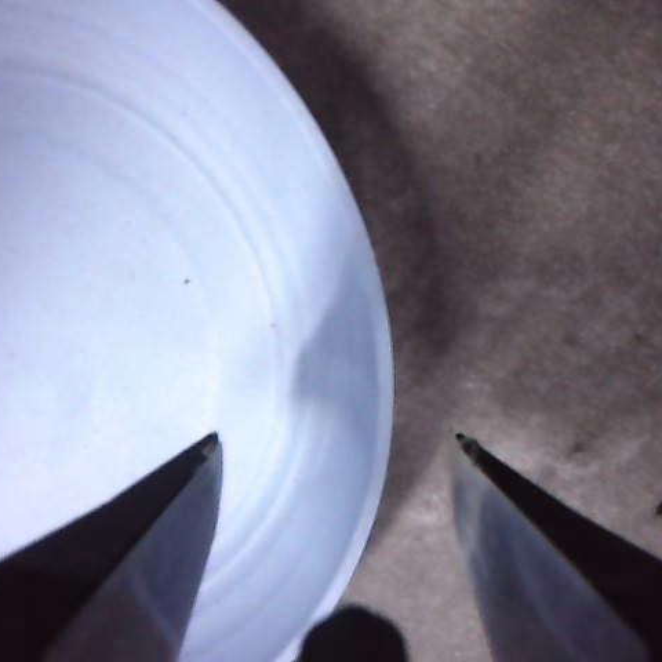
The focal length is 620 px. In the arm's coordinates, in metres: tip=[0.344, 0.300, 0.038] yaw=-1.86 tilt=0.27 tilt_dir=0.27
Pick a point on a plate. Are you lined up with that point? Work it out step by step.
Plate: at (135, 269)
Where the gripper would land: (345, 446)
Offset right in the picture ≈ -0.054 m
Offset up in the picture ≈ 0.037 m
Picture right, in the arm's axes = (cos(yaw), sin(yaw)) = (cos(-1.86), sin(-1.86)) = (-0.285, -0.958)
Picture up, in the arm's axes = (-sin(yaw), cos(yaw)) = (0.958, -0.285)
Move = offset right × picture right + offset up × picture up = -0.054 × (-0.285, -0.958) + 0.037 × (0.958, -0.285) = (0.051, 0.041) m
Goal = tip + move = (0.344, 0.300) + (0.051, 0.041) = (0.395, 0.341) m
Distance to move = √(0.051² + 0.041²) = 0.065 m
Lined up (within 0.02 m)? 0.065 ≥ 0.02, so no
